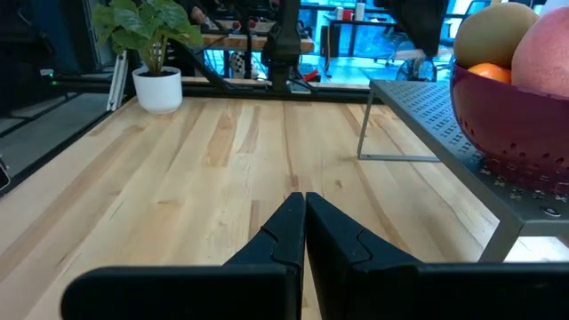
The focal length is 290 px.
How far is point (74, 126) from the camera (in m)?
0.56
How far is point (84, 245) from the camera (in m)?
0.31
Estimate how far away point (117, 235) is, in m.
0.32
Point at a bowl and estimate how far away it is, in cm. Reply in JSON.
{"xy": [512, 118], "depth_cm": 16.9}
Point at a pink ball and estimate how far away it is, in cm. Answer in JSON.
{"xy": [540, 61], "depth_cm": 15.5}
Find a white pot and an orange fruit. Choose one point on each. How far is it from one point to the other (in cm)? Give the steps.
White pot: pixel (158, 89), depth ≈ 58.9 cm
Orange fruit: pixel (489, 70), depth ≈ 18.9 cm
Offset across the image ≈ 39.8 cm
Depth offset = 58.9 - 18.9 = 40.0 cm
Distance = √(offset across the image² + depth offset²) = √(39.8² + 40.0²) = 56.4 cm
